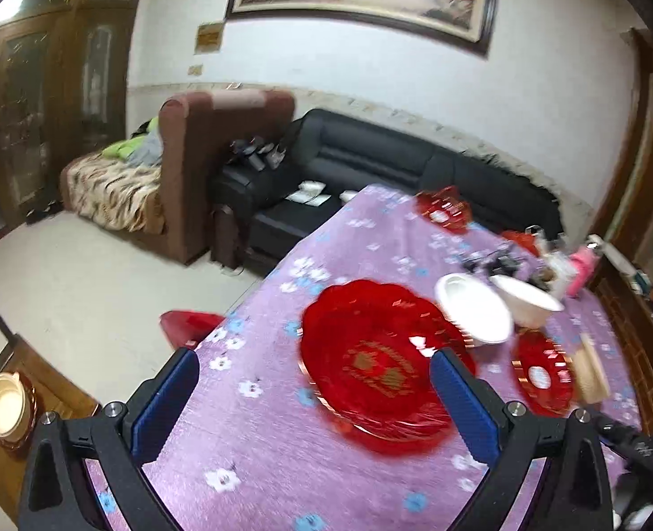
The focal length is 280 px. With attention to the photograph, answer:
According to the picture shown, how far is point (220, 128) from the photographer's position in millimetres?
1117

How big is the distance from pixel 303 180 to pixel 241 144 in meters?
0.437

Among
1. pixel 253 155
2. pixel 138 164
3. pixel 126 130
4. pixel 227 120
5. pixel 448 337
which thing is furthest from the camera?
pixel 126 130

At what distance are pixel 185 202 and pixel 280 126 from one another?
31.49 inches

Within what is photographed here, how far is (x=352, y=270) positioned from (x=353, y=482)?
288mm

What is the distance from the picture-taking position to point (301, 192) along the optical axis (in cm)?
148.0

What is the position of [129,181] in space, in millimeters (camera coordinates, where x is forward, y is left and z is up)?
(1296, 1192, 519)

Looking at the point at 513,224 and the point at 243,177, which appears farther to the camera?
the point at 513,224

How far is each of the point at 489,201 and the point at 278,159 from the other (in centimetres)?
123.6

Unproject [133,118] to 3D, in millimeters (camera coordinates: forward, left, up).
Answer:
(2163, 2128, 1657)

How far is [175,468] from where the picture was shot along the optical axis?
0.145m

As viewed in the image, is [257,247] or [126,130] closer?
[257,247]

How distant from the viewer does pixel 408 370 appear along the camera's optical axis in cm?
26.9

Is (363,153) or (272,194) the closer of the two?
(272,194)

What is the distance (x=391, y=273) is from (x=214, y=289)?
1.157 m

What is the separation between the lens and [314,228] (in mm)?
1224

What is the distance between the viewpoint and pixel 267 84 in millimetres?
1672

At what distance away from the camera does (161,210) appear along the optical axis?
122.0 centimetres

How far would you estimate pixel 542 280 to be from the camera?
45.0 cm

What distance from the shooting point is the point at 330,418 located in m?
0.221

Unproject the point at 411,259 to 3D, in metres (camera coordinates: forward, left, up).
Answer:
(0.481, -0.154, 0.012)

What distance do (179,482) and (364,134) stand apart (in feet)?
5.438

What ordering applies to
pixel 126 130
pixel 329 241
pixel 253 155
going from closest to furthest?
pixel 329 241
pixel 253 155
pixel 126 130
